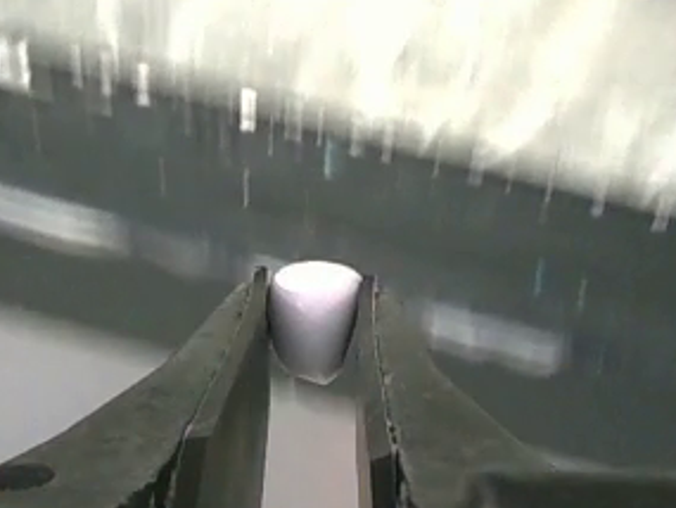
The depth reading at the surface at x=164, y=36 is 311mm.
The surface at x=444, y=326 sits 342mm from the camera.
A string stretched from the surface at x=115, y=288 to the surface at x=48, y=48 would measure 96mm.
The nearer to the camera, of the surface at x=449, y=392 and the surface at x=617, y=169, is the surface at x=449, y=392.
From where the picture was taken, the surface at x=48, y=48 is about 321mm away.
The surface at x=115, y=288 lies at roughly 363mm from the camera.
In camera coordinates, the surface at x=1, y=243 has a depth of 365mm.
